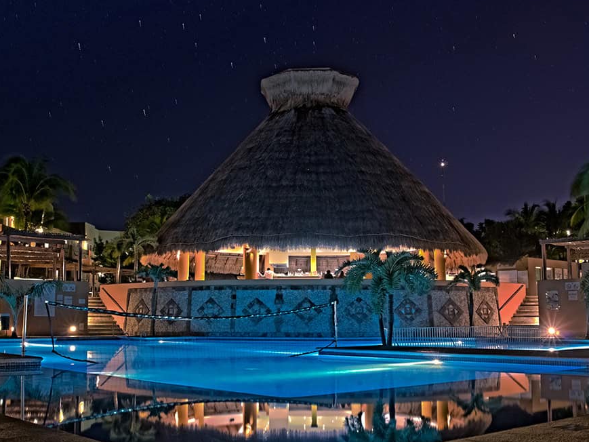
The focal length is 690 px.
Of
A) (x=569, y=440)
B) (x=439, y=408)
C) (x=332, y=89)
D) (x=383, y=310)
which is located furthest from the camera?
(x=332, y=89)

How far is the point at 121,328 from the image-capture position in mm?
25583

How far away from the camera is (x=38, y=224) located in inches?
1512

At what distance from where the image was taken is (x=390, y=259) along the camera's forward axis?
15769 mm

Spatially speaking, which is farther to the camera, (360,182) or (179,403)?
(360,182)

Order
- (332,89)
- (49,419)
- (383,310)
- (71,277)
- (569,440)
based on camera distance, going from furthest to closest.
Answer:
(71,277) > (332,89) > (383,310) > (49,419) > (569,440)

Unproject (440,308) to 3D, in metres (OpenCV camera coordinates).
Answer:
(5.01, 2.99, 23.99)

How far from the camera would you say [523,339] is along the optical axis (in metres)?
18.4

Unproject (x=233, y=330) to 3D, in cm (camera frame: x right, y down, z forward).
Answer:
(-206, 370, 2321)

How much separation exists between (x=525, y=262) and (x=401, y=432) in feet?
101

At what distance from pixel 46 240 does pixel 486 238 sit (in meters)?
39.3

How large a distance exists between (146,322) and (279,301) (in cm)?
515

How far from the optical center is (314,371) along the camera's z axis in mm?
11182

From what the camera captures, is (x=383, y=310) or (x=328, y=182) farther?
(x=328, y=182)

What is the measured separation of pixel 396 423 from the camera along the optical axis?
5.91 meters

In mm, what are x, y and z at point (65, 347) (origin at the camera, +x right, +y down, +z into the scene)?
(-5915, 3265, 17463)

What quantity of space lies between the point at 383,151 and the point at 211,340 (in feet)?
41.0

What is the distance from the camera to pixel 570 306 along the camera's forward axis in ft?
75.0

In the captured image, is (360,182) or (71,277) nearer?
(360,182)

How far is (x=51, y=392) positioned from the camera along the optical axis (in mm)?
7717

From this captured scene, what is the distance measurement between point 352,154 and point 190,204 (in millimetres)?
6968

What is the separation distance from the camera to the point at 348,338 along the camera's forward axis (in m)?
22.2

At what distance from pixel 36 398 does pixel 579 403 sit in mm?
5647
